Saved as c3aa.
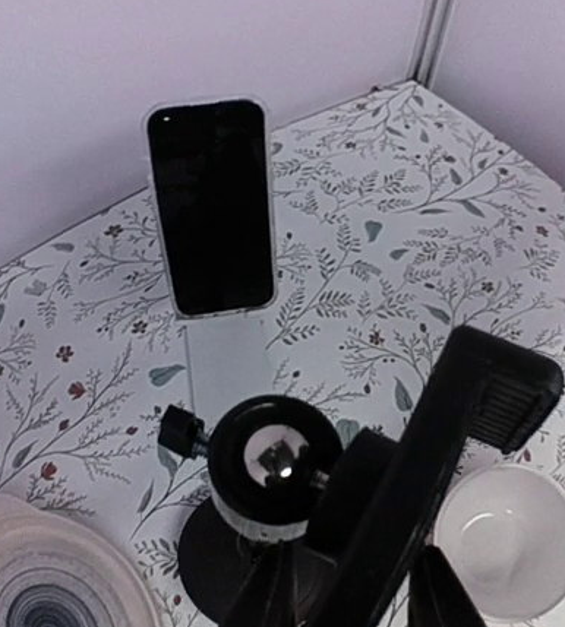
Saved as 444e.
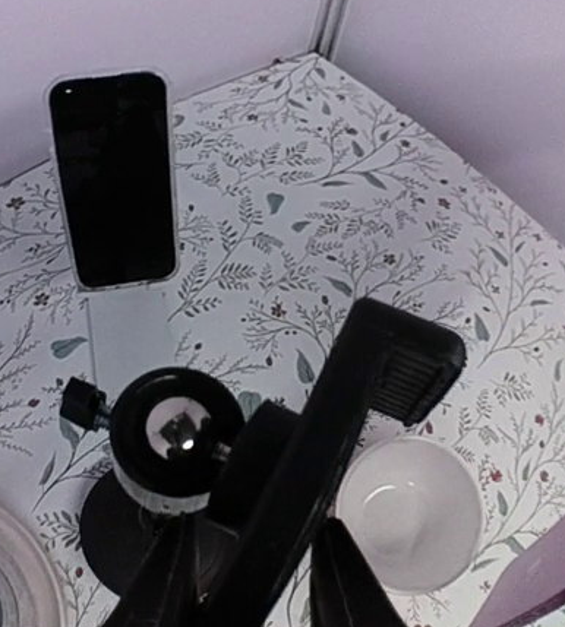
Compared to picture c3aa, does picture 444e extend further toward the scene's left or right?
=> right
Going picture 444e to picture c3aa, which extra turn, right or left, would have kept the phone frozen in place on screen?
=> right
